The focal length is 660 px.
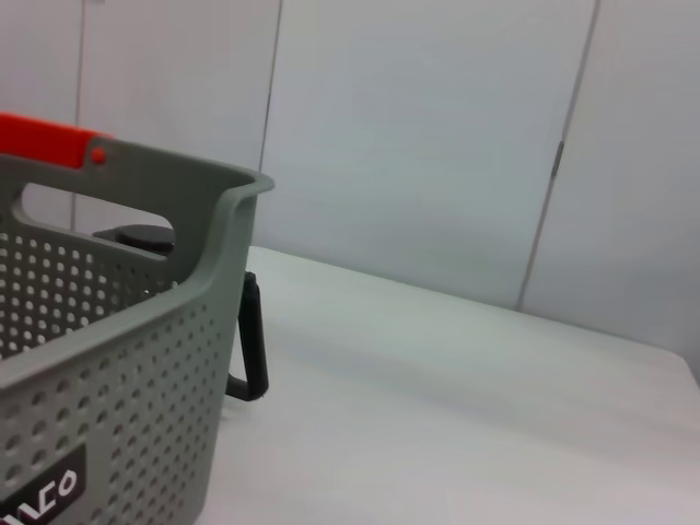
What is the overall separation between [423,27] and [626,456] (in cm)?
54.6

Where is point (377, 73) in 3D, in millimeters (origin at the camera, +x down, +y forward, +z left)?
(-247, 852, -44)

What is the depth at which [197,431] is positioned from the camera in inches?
12.85

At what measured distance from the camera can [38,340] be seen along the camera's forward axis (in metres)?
0.425

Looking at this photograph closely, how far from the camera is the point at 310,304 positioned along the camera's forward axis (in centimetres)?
75.1

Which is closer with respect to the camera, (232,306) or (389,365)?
(232,306)

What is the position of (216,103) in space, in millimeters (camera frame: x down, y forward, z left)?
(-213, 867, 165)

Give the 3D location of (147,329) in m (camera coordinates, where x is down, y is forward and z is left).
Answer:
(0.023, 0.248, 0.073)

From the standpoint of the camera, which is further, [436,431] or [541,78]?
[541,78]

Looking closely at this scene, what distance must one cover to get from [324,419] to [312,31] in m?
0.553

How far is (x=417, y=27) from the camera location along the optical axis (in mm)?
825

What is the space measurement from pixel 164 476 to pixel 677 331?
2.310ft

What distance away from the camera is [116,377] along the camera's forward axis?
0.239 m

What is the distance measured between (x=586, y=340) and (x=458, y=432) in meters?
0.333

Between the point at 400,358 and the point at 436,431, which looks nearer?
the point at 436,431

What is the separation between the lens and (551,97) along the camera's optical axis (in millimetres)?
795

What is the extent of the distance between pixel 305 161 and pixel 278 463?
541 millimetres

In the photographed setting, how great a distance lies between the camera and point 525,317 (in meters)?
0.835

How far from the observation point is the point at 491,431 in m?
0.534

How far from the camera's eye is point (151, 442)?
0.913 ft

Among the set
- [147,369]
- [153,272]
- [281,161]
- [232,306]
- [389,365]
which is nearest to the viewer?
[147,369]

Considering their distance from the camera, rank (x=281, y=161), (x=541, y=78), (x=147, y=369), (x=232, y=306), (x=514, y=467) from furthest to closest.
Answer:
(x=281, y=161) → (x=541, y=78) → (x=514, y=467) → (x=232, y=306) → (x=147, y=369)

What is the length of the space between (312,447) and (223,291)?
198 mm
